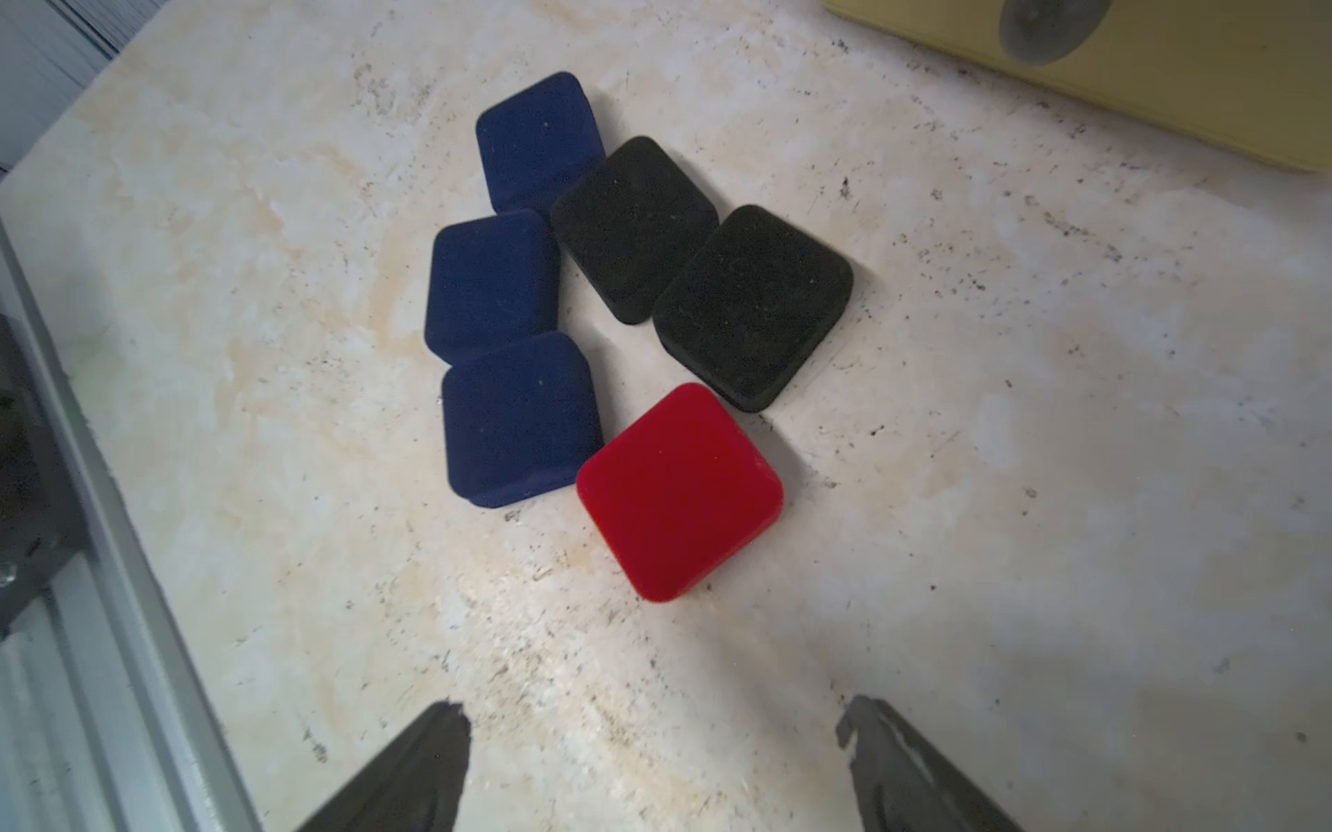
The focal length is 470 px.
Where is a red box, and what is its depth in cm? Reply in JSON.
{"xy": [682, 495], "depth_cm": 15.0}
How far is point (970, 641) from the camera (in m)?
0.14
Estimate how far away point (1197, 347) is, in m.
0.14
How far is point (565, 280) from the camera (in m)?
0.21
